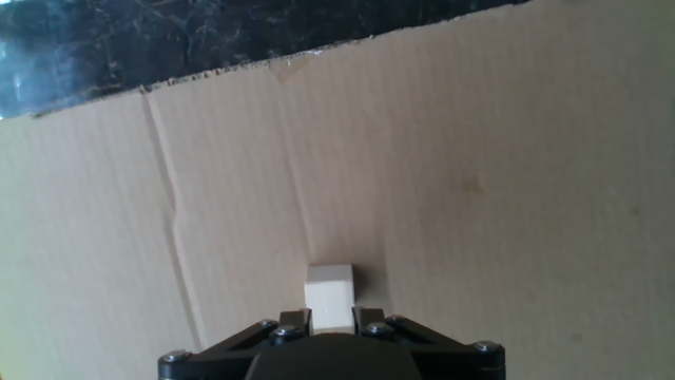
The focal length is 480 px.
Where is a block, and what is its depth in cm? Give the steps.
Location: (329, 293)
Opposite edges: (304, 300), (354, 297)
Size in pixels = sqrt((354 - 304)**2 + (300 - 297)**2) = 50 px
Actual size ~ 3.1 cm
Distance = focal length * actual size / size in pixels = 480 * 3.1 / 50 = 29.8 cm
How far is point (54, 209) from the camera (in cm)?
31.1
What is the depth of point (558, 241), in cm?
31.8
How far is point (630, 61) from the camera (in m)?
0.297
